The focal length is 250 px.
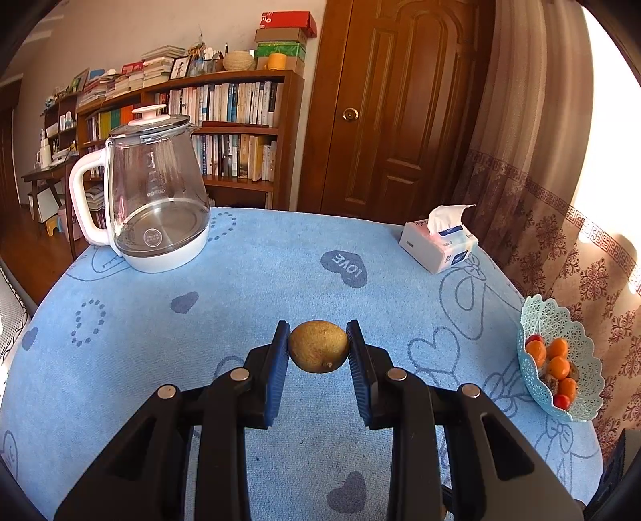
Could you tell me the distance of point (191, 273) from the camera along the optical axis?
28.0 centimetres

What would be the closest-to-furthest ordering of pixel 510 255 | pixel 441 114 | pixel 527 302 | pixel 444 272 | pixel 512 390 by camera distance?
pixel 512 390 → pixel 527 302 → pixel 444 272 → pixel 510 255 → pixel 441 114

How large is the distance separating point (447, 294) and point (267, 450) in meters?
0.30

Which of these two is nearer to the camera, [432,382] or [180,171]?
[432,382]

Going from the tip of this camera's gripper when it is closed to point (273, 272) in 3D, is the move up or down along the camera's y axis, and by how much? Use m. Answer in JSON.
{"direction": "up", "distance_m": 0.025}

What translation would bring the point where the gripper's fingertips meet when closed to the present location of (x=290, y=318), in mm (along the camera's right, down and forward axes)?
(-28, 22, 122)

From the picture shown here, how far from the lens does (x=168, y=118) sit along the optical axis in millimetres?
215

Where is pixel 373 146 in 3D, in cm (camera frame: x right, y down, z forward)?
(27.2, -57.6, 109.0)

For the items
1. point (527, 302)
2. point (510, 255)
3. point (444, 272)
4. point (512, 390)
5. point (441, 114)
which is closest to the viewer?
point (512, 390)

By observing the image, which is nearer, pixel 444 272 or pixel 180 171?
pixel 180 171

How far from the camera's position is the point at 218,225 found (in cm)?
37.2

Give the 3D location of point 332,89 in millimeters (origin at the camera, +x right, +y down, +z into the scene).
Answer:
(70, -828, 956)

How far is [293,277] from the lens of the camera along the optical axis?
0.31 meters

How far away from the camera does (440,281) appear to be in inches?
13.43

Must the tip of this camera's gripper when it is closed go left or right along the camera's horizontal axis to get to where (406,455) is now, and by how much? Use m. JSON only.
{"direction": "right", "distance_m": 0.022}

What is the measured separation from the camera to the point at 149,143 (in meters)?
0.20

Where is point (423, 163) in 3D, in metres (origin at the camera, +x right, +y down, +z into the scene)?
(0.532, -0.506, 1.089)

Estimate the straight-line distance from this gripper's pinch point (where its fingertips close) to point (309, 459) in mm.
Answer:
115

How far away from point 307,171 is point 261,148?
30.1 centimetres

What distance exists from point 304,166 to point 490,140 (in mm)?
899

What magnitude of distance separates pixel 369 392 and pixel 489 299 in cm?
35.6

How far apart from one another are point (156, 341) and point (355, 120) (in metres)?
1.18

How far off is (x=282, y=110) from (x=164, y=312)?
0.93 m

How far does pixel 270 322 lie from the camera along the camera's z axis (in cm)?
24.3

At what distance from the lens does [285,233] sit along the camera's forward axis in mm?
382

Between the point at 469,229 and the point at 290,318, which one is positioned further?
the point at 469,229

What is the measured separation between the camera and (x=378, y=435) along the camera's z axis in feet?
0.54
